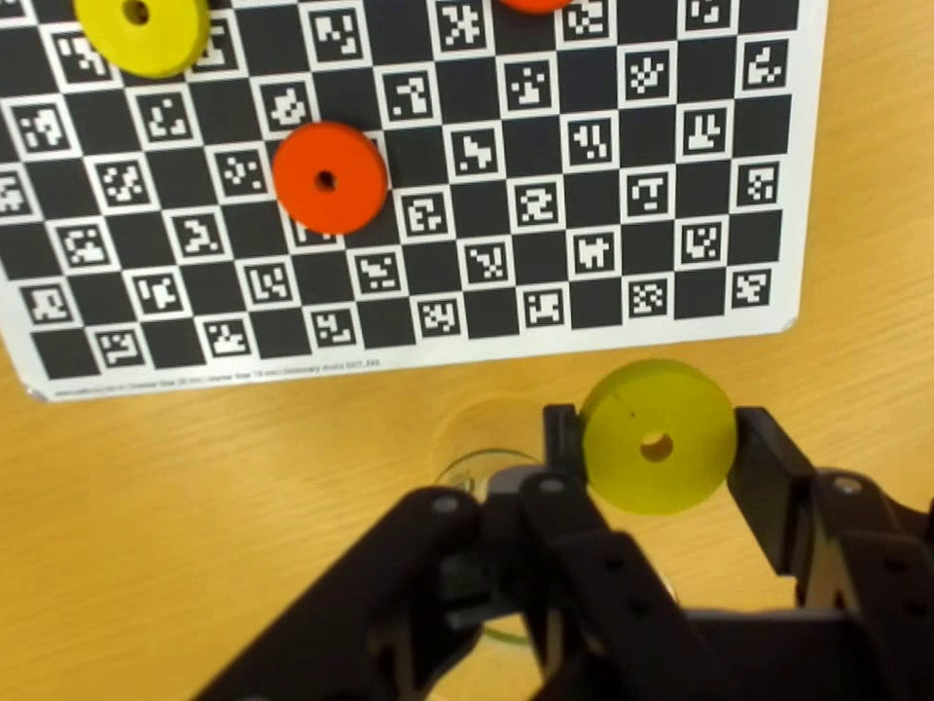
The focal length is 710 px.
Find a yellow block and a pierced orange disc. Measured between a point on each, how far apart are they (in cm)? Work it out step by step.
Yellow block: pixel (147, 32), depth: about 21.4 cm
Pierced orange disc: pixel (328, 162), depth: about 23.3 cm
Gap across the image: about 5.9 cm
Depth gap = 23.3 - 21.4 = 1.9 cm
Total distance = sqrt(gap across the image^2 + depth gap^2) = sqrt(5.9^2 + 1.9^2) = 6.2 cm
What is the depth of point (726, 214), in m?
0.260
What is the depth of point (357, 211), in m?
0.241
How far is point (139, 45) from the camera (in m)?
0.215
